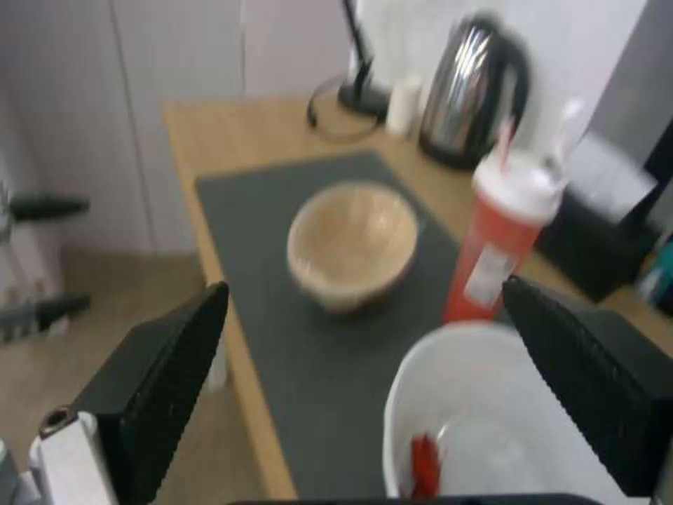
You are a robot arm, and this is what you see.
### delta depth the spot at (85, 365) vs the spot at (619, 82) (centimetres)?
The spot at (85, 365) is 60 cm farther back.

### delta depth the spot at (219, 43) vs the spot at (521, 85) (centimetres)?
The spot at (219, 43) is 54 cm farther back.

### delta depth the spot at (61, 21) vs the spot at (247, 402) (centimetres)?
The spot at (61, 21) is 70 cm farther back.

